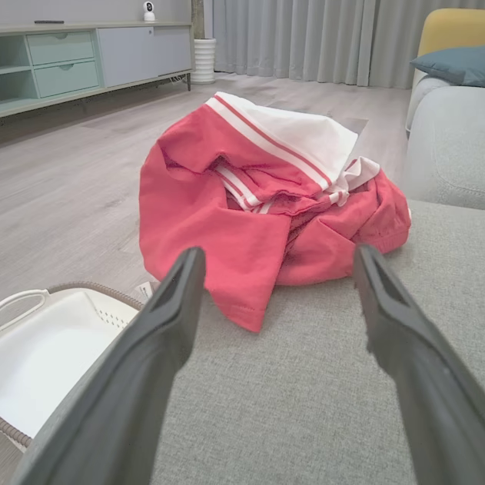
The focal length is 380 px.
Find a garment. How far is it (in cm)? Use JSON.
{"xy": [254, 195], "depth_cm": 33.1}
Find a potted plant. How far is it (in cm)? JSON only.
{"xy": [203, 72], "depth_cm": 330.5}
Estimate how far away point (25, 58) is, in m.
1.750
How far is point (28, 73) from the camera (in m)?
1.782
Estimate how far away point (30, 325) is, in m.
0.621
